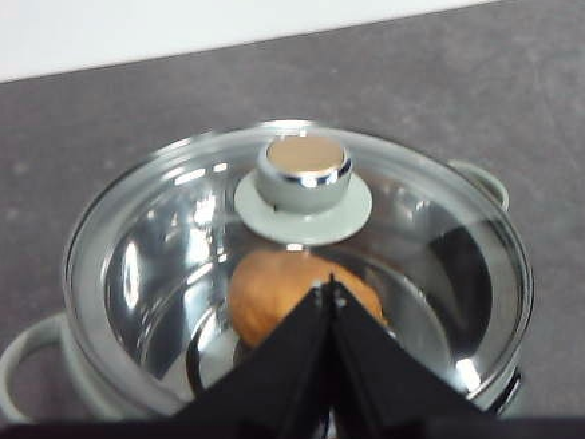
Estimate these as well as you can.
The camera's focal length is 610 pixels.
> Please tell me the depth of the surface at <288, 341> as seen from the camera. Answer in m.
0.103 m.
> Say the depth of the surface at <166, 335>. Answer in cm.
38.3 cm.
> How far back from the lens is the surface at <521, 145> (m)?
0.663 m.
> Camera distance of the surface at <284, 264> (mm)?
357 mm.
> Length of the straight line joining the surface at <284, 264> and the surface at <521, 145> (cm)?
41.6 cm.
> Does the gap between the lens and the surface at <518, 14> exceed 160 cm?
No.
